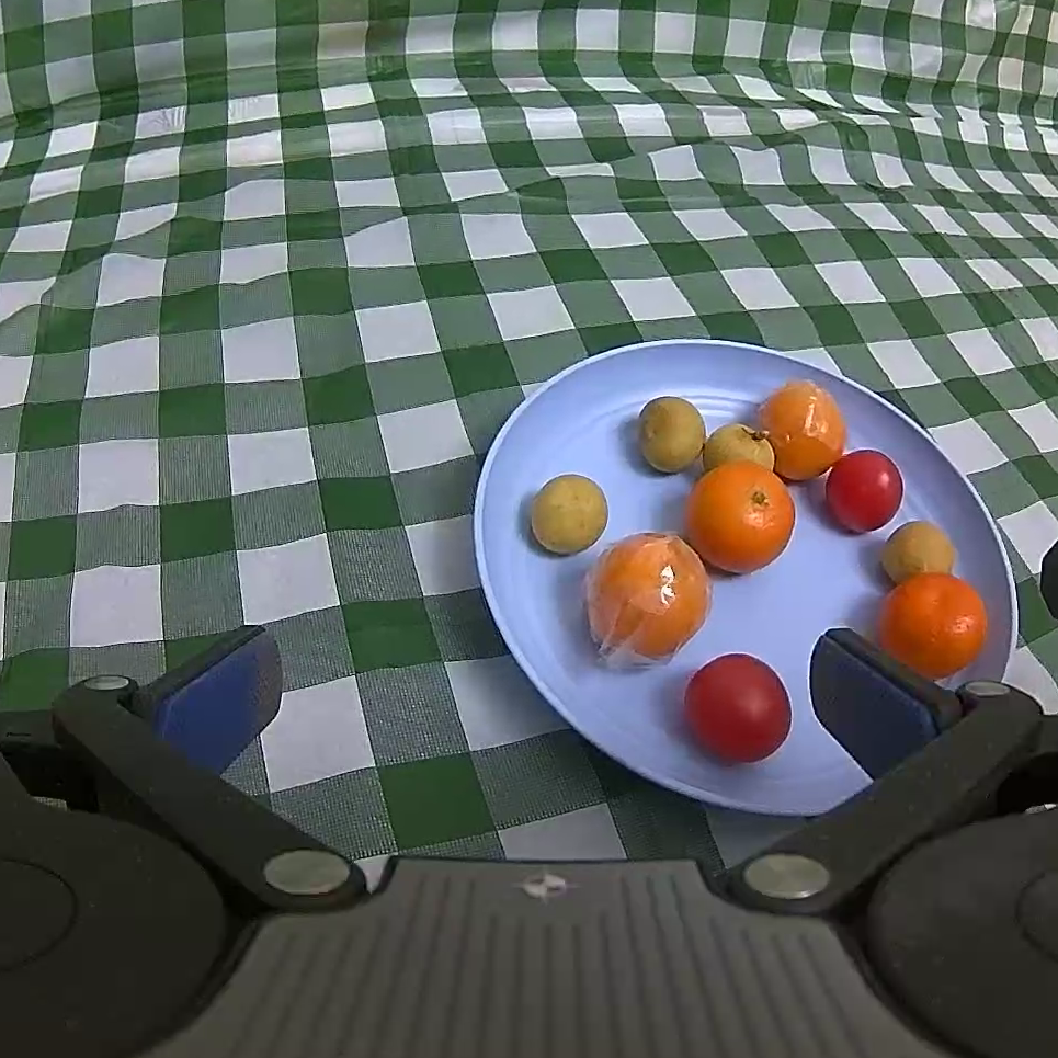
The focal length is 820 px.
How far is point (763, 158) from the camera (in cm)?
49.3
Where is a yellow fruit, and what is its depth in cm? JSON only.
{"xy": [570, 510], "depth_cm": 27.4}
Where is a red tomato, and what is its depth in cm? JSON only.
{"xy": [735, 703], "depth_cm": 22.8}
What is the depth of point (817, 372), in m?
0.335
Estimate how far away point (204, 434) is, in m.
0.304
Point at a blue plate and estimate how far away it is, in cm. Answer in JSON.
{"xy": [576, 425], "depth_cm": 31.3}
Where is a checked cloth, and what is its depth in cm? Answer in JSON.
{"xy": [289, 84], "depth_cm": 48.9}
